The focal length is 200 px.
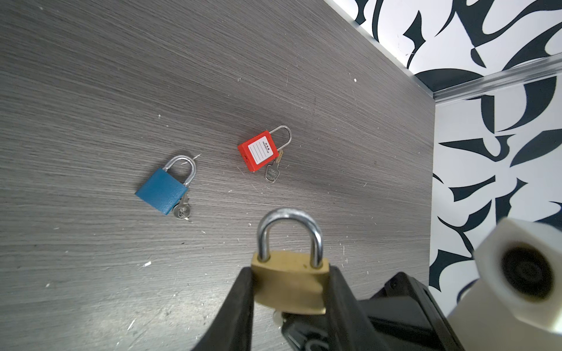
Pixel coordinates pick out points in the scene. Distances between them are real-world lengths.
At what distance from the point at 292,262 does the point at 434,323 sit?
0.10m

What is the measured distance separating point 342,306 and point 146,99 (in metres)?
0.26

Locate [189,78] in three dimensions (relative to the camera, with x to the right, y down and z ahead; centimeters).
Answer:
(-12.4, -10.5, 24.6)

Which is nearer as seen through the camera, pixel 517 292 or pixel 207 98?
pixel 517 292

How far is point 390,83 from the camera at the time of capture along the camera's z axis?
1.653 ft

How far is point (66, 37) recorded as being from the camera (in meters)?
0.19

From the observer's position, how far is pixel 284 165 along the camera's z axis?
31.9 cm

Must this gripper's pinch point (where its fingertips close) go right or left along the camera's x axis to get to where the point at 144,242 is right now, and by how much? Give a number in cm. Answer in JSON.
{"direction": "left", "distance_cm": 15.7}

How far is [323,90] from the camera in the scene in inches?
14.72

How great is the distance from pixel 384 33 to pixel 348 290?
0.59 m

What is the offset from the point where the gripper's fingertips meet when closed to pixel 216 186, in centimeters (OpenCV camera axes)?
(-9.4, -2.7, 16.4)

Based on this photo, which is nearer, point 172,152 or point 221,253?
point 172,152

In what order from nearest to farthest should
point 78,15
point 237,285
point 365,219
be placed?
point 237,285
point 78,15
point 365,219

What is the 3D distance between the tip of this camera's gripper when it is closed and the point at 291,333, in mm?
28

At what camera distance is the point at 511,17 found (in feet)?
1.36

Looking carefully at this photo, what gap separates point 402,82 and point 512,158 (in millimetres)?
348

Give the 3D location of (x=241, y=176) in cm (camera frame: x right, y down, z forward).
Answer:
(-6.6, 1.2, 27.8)

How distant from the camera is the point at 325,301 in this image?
8.6 cm

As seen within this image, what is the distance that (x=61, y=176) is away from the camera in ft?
0.60

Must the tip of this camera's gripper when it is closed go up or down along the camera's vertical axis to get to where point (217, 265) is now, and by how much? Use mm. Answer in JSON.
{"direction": "down", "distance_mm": 69}

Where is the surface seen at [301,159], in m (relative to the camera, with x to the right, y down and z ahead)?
(0.022, -0.013, 0.337)

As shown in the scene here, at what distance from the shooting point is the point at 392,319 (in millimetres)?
107

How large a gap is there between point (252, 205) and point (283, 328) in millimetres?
193

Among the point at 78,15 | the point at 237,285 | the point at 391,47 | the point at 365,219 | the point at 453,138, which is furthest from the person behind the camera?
the point at 453,138

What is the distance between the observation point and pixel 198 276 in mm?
243

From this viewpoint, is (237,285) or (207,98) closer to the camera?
(237,285)
